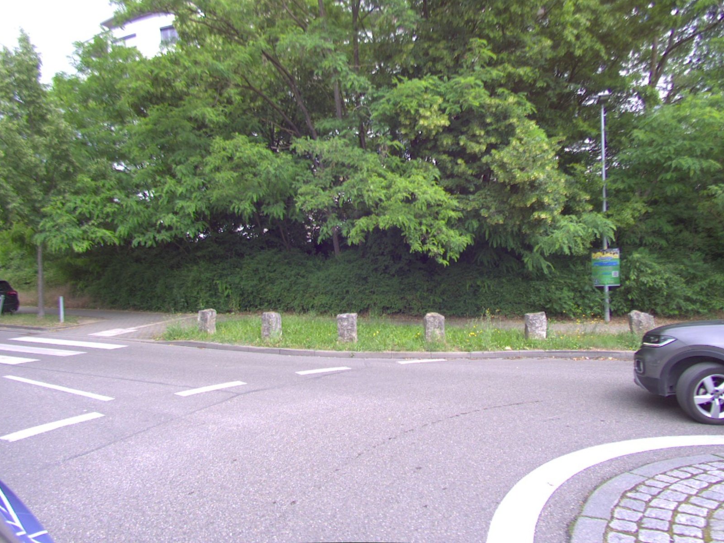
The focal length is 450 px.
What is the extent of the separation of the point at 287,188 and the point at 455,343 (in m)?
7.47

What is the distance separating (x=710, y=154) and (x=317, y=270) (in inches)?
467

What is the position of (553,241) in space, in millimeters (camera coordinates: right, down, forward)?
(4360, -655, 10307)

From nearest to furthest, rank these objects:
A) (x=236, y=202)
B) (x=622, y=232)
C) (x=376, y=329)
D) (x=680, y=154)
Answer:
(x=376, y=329) → (x=680, y=154) → (x=622, y=232) → (x=236, y=202)

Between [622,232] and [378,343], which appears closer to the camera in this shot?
[378,343]

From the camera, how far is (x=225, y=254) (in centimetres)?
1612

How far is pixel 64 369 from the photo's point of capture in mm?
7879

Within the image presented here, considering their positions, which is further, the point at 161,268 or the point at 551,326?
the point at 161,268

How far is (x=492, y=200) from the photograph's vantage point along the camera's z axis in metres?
11.1

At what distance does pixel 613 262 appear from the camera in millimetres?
12366

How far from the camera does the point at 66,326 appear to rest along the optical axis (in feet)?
44.4

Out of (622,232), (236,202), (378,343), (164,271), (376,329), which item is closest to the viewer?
(378,343)

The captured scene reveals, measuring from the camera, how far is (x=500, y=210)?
1100 centimetres

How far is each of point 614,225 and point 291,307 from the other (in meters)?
9.56

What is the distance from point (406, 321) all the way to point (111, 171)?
11.5 m

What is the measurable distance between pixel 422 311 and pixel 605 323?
4919 mm

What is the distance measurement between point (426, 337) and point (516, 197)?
3.88 meters

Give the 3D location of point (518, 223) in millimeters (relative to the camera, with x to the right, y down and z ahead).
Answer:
(3697, -1096, 10675)

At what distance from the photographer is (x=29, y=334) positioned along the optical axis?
1282cm

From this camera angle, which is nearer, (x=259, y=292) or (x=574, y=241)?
(x=574, y=241)

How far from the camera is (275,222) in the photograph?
15.5 m

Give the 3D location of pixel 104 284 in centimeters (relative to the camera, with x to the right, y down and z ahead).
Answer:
(-1018, 51, 1777)

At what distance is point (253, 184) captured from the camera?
44.5 ft
